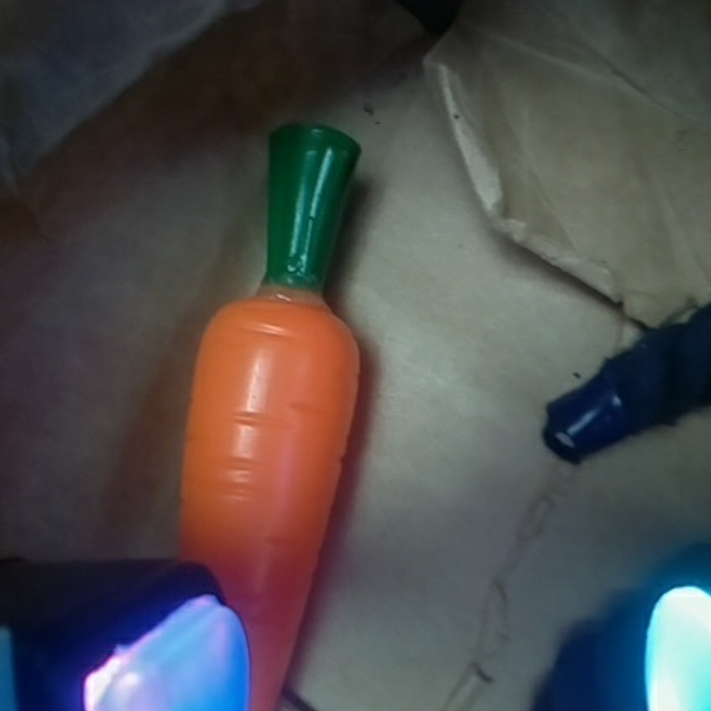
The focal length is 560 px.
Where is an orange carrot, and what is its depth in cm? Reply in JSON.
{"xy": [279, 358], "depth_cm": 9.4}
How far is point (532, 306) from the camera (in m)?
0.119
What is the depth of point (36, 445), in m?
0.102
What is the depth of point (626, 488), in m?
0.113
